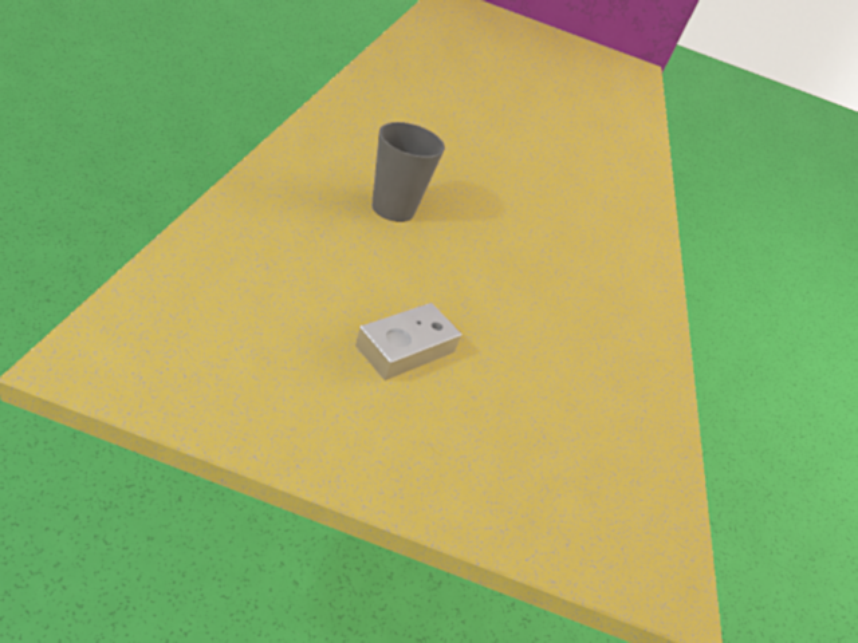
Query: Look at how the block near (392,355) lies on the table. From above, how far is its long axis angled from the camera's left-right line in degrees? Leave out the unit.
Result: 39
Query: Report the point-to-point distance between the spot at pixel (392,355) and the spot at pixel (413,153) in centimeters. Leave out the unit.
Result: 34.9
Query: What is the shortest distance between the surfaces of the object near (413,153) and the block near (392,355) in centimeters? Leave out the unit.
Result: 18.7
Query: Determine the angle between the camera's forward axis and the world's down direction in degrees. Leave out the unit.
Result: 49
